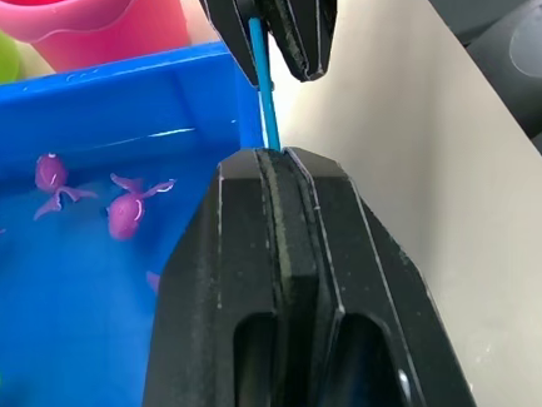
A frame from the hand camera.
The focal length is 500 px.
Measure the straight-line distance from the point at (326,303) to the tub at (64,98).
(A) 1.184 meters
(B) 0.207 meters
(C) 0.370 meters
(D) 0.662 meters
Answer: (B) 0.207 meters
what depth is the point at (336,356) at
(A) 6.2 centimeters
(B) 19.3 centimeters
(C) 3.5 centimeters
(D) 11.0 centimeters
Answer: (A) 6.2 centimeters
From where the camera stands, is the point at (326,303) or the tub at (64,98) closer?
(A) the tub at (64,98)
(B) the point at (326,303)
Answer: (B) the point at (326,303)
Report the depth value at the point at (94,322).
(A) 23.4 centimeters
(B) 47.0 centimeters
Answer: (A) 23.4 centimeters
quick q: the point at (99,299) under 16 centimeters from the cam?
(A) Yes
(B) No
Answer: (B) No
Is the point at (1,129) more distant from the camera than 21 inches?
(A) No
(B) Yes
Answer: (A) No
